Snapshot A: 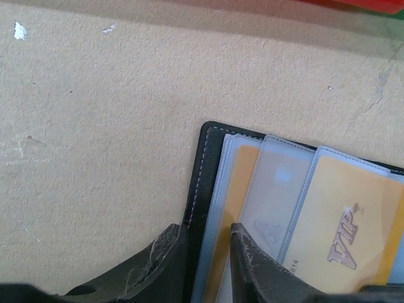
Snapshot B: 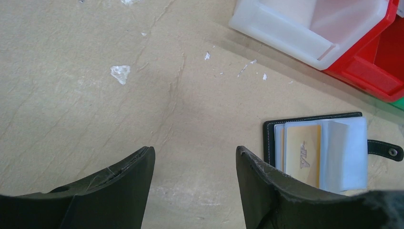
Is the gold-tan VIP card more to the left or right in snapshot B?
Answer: Right.
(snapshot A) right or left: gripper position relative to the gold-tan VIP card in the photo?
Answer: Left.
